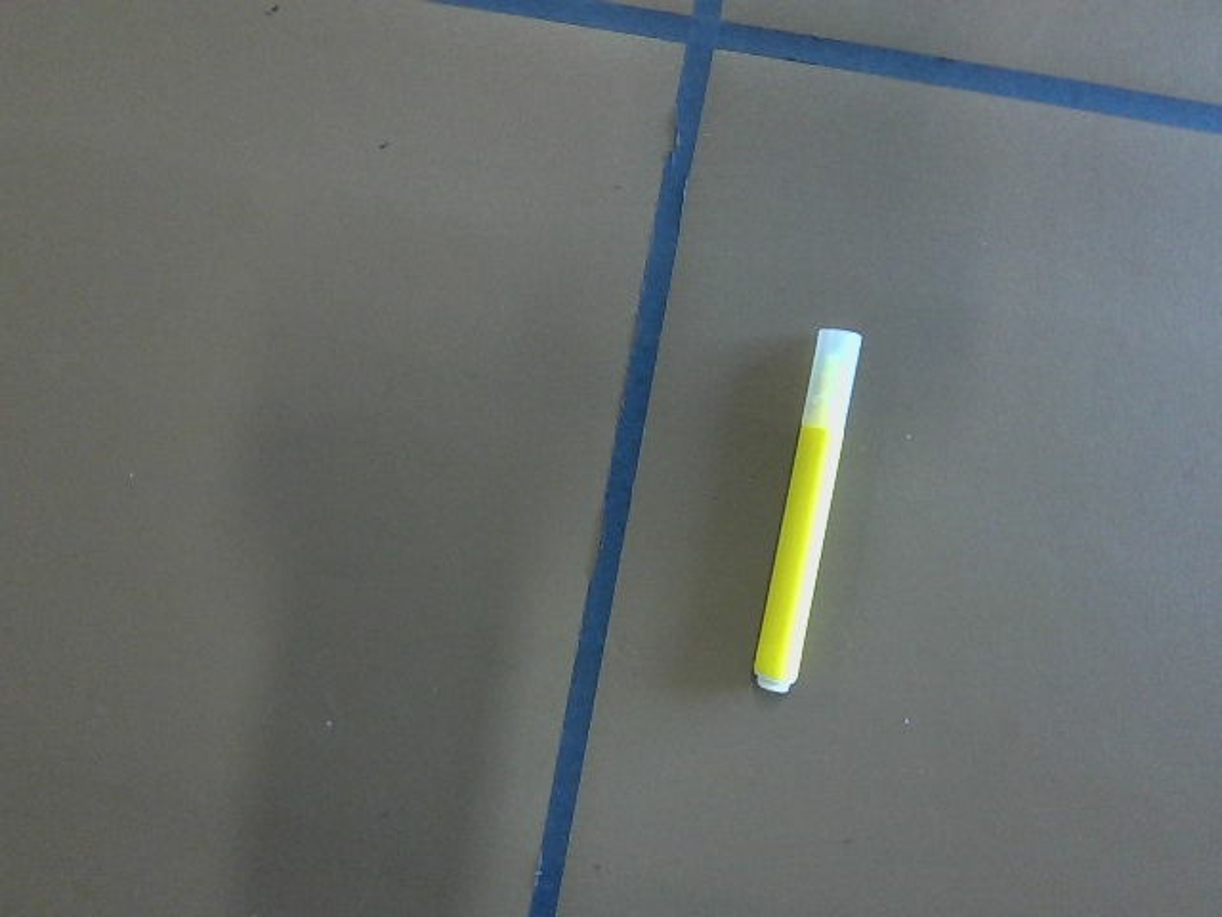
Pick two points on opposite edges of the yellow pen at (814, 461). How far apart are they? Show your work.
Actual size ~ 13.2 cm
Opposite edges: (771, 690), (840, 332)
Size in the image = sqrt((840 - 771)**2 + (690 - 332)**2) = 365 px
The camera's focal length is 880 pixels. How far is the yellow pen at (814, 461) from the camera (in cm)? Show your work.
Distance from the camera = focal length * actual size / size in the image = 880 * 13.2 / 365 = 31.8 cm
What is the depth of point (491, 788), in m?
0.337
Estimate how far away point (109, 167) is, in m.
0.333
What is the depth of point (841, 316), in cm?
32.6
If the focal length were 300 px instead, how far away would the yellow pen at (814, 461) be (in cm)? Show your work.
Distance from the camera = focal length * actual size / size in the image = 300 * 13.2 / 365 = 10.8 cm
